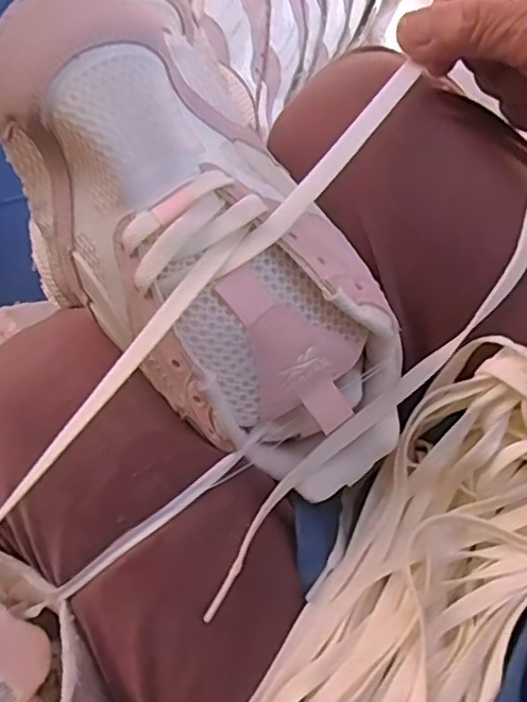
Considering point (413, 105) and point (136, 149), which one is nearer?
point (136, 149)

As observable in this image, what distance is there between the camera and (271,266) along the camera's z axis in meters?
0.245

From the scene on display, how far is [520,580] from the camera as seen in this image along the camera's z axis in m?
0.274

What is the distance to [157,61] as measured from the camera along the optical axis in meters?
0.227

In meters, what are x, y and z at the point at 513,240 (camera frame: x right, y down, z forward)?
(0.106, -0.047, 0.266)

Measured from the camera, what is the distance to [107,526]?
0.857 feet

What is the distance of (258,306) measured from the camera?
0.243 metres

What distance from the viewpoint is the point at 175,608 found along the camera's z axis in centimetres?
26.0

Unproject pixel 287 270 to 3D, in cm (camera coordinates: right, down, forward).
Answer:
(0.9, -3.2, 24.7)

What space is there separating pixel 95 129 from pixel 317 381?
128mm

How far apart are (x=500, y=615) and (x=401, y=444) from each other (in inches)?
3.25

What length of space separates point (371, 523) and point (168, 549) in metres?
0.098

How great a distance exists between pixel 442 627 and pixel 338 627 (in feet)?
0.151

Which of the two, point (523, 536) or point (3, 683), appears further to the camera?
point (3, 683)

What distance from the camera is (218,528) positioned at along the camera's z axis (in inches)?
10.52

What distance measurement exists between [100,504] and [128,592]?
38 millimetres

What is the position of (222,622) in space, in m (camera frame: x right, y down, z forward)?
(-0.017, 0.113, 0.263)

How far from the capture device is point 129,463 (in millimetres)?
260

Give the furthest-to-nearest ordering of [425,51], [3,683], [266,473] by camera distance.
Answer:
[3,683] → [266,473] → [425,51]

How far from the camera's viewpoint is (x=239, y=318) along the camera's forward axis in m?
0.240

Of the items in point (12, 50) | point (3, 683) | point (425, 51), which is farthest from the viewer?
point (3, 683)

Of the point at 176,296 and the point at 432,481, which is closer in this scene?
the point at 176,296

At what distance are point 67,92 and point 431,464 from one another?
0.217m
